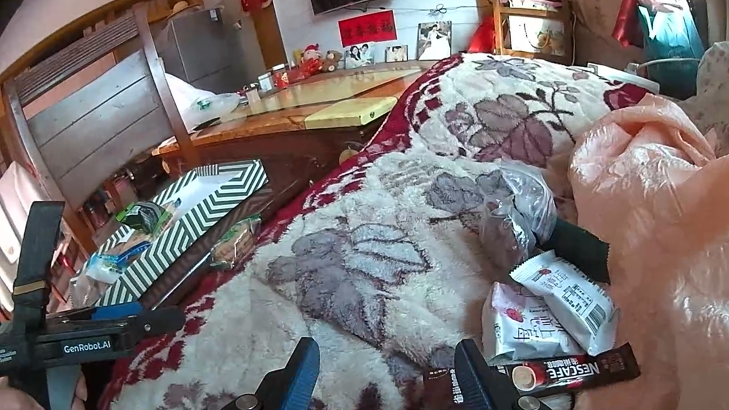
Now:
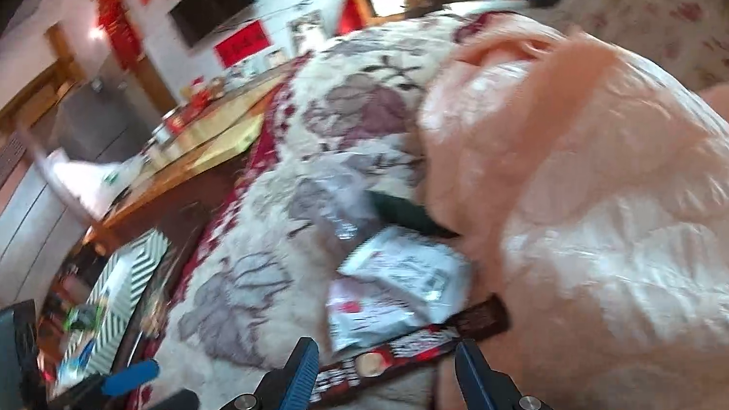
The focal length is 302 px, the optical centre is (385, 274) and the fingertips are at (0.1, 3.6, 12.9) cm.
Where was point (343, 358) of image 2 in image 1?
[496, 365]
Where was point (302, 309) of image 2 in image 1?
[442, 300]
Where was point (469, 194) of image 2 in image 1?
[632, 248]
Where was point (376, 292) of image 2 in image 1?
[535, 307]
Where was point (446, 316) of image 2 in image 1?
[598, 351]
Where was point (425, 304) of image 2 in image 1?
[586, 334]
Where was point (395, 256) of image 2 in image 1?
[565, 280]
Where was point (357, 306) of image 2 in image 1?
[519, 316]
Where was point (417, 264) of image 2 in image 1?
[582, 295]
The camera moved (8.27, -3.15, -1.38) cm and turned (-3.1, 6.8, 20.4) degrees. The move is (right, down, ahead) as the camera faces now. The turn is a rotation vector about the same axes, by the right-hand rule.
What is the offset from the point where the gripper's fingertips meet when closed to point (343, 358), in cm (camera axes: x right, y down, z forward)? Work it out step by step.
Match in image 1: (496, 365)
Lens distortion: too large to triangulate
Depth by eye ≈ 18.1 cm
Right of the camera ≈ -2.6 cm
Down from the camera ≈ 5.3 cm
Offset = (right, down, depth) − fingertips = (-2.6, 5.3, 18.1) − (0.1, 3.6, 12.9) = (-2.7, 1.7, 5.2) cm
Between the fingers? no
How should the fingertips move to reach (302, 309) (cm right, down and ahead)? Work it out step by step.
Match in image 1: (442, 300)
Lens distortion: small
Without the rotation = (442, 300) rotated by (3.1, -6.8, -20.4) degrees = (409, 269)
Parallax in x = 409 − 302 = 107 px
Pixels from centre = 409 − 385 = 24 px
Depth = (focal length × move right − pixels from centre × move ahead) ÷ parallax = (302 × 8.27 − 24 × (-1.38)) ÷ 107 = (2497.54 − (-33.12)) ÷ 107 = 2530.66 ÷ 107 = 23.7 cm
Right of the camera ≈ -6.7 cm
Down from the camera ≈ 2.8 cm
Offset = (right, down, depth) − fingertips = (-6.7, 2.8, 23.7) − (0.1, 3.6, 12.9) = (-6.8, -0.8, 10.8) cm
Between the fingers? no
